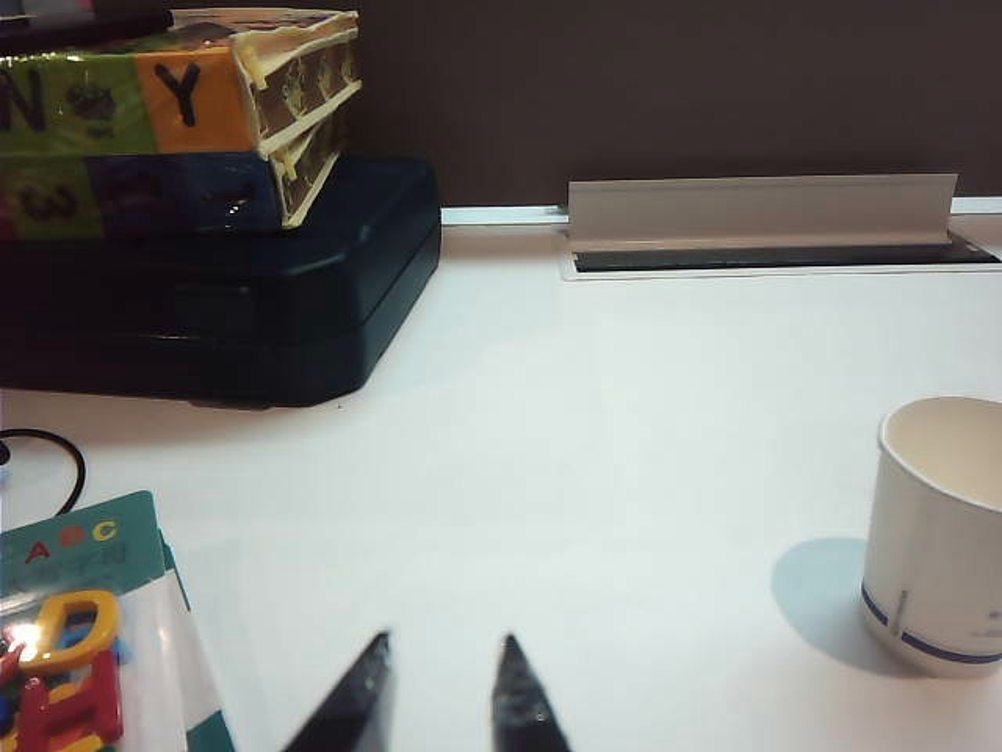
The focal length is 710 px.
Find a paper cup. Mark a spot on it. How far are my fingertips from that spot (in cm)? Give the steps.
Where the fingertips would meet: pixel (444, 662), depth ≈ 9.5 cm
Paper cup: pixel (940, 535), depth ≈ 23.4 cm
Forward = object depth − fingertip depth = 23.4 − 9.5 = 13.9 cm
Right of the fingertips ≈ 14.8 cm
Down from the fingertips ≈ 1.4 cm
Distance = √(forward² + right² + down²) = √(13.9² + 14.8² + 1.4²) = 20.4 cm
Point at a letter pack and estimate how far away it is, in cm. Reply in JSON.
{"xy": [71, 629], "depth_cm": 24.2}
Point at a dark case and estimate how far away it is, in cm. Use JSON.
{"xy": [237, 300], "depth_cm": 39.9}
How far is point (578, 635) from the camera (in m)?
0.283
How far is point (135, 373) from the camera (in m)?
0.437
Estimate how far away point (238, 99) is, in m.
0.375
